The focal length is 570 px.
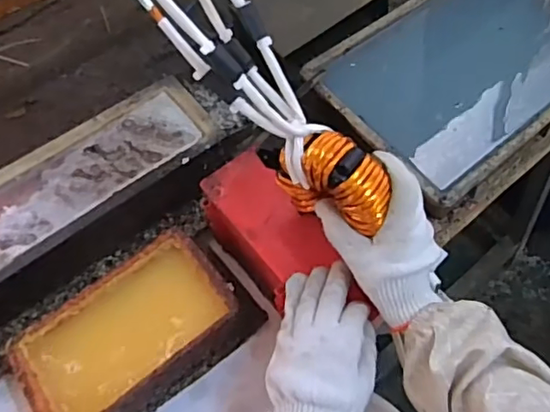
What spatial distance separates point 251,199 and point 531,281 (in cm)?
107.7

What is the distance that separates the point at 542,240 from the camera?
1.467 meters

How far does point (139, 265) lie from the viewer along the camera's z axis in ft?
2.247

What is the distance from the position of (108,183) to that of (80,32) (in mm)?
406

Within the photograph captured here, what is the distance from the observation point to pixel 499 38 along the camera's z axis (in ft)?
2.622

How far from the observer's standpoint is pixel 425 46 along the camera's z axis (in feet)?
2.660

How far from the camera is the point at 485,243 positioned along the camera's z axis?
147.2 centimetres

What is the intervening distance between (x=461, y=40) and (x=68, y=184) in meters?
0.570

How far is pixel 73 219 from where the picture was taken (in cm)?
69.7

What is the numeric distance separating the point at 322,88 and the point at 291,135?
0.933ft

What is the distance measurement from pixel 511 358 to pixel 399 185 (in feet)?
0.557

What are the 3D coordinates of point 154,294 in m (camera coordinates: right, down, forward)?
(-0.127, 0.093, 0.697)

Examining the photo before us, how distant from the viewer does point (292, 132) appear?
49.7cm

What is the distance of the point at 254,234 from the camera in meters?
0.619

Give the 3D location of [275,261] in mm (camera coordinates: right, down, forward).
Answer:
(5, 52, 600)

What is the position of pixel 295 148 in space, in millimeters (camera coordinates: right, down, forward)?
(21, -52, 503)

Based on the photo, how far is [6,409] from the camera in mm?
696
